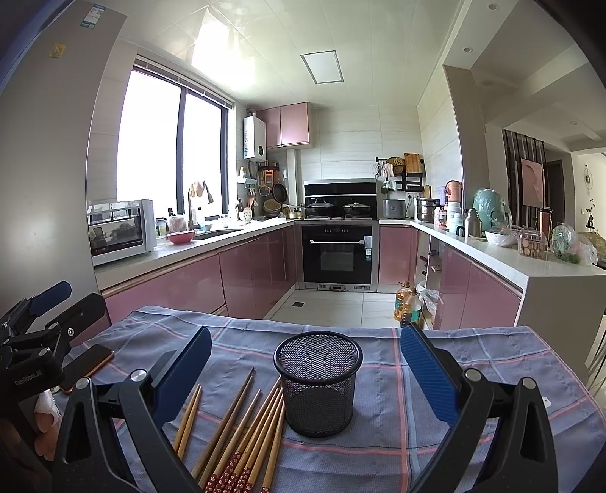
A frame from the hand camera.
breadth of the oven @ (x=339, y=252):
3 feet
the oven @ (x=339, y=252) distance to camera:
8 feet
dist the microwave @ (x=121, y=228) to the oven @ (x=339, y=252):
7 feet
